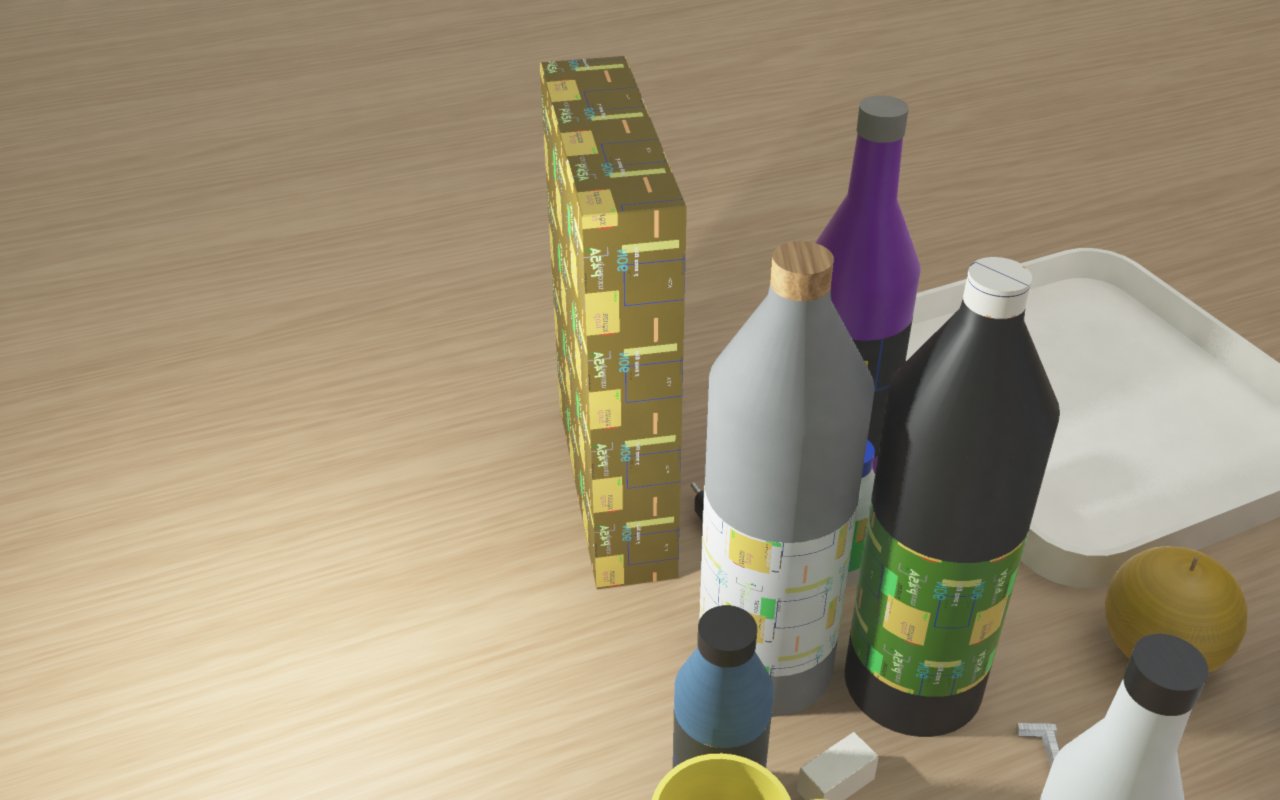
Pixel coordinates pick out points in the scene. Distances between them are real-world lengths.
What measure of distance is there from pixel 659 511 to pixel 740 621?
199 mm

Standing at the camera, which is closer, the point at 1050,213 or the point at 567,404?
the point at 567,404

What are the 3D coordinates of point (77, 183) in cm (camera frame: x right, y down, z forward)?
(-59.0, -22.7, 130.0)

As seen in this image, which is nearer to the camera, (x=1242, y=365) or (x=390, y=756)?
(x=390, y=756)

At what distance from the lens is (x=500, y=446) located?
0.97m

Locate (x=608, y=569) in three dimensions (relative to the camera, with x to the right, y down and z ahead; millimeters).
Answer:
(-22, 116, 846)

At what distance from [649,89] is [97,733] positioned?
3.181 ft

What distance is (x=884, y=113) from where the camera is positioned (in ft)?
2.48

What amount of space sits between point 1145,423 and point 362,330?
66.1 cm

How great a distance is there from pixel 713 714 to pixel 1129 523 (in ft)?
1.38

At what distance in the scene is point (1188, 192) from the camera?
1276 millimetres

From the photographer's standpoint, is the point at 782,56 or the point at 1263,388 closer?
the point at 1263,388

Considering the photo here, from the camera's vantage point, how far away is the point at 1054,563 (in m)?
0.85

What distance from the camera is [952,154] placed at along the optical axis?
4.398 feet

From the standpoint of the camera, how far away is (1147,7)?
5.427 ft

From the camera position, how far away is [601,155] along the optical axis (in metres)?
0.72

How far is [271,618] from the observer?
83.9cm

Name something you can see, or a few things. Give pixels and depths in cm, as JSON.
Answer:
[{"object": "bottle", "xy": [723, 691], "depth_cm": 63.0}]
